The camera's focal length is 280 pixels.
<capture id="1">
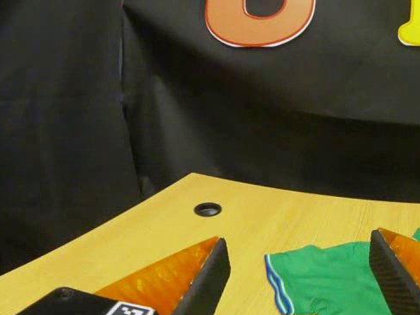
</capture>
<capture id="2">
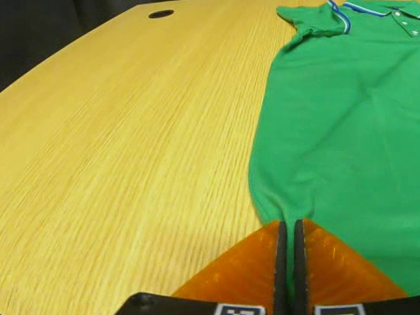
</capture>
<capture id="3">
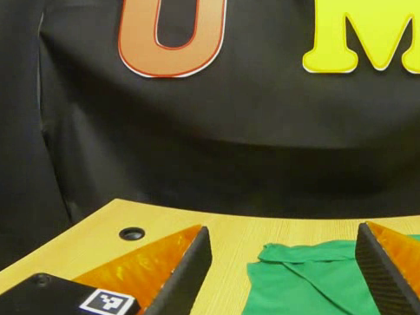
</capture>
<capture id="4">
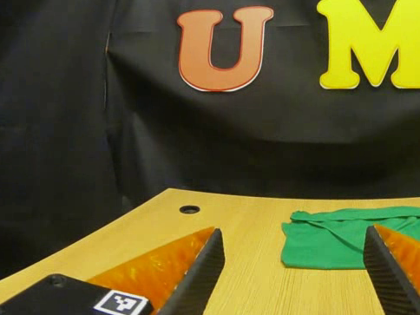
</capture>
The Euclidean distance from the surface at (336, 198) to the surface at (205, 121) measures 0.46 m.
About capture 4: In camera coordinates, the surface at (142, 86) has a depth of 0.87 m.
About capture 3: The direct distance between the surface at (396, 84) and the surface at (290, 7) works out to 0.29 m.
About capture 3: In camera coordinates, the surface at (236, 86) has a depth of 0.55 m.
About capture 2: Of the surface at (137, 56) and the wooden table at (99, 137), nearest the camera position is the wooden table at (99, 137).
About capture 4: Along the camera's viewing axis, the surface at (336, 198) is 0.74 m out.
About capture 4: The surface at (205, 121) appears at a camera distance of 0.82 m.
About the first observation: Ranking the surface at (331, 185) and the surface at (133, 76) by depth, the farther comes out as the surface at (133, 76).
